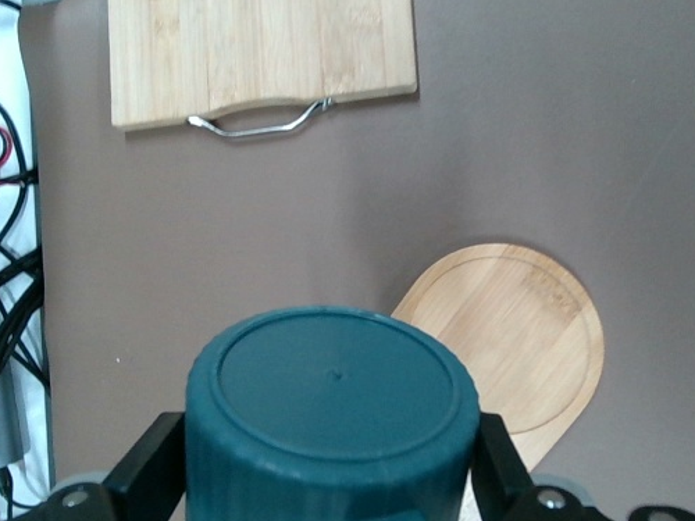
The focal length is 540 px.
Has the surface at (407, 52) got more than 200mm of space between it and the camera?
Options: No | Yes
Yes

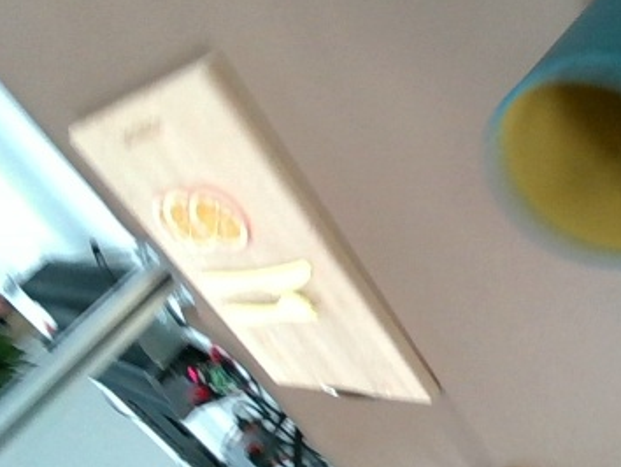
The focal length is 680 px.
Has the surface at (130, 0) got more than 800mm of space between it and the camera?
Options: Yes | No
No

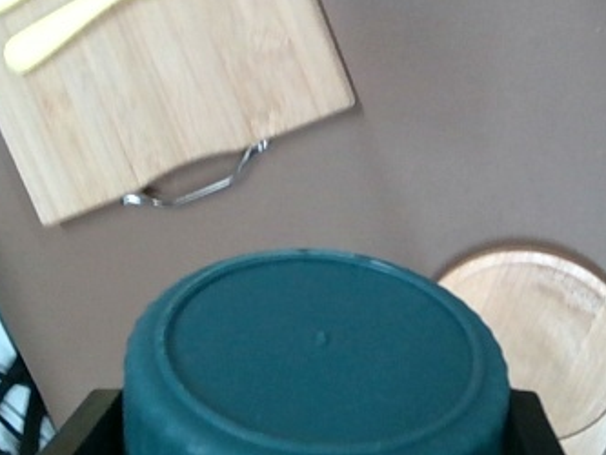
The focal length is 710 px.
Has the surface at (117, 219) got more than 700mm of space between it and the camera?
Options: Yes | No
No

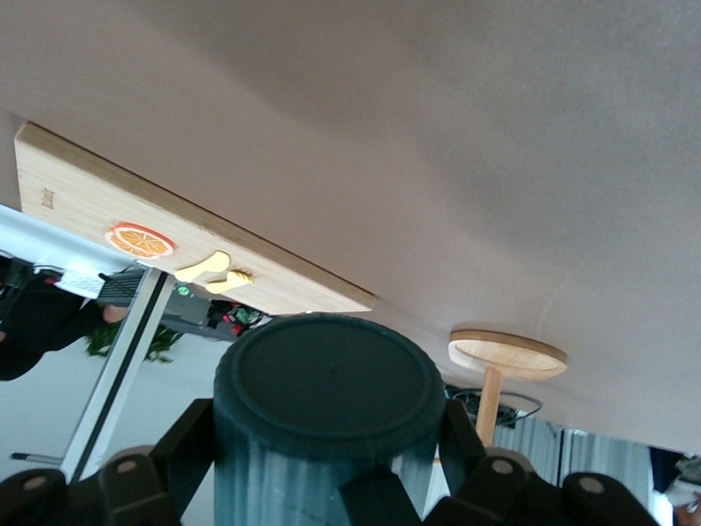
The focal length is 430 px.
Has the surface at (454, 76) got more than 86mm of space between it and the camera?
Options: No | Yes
Yes

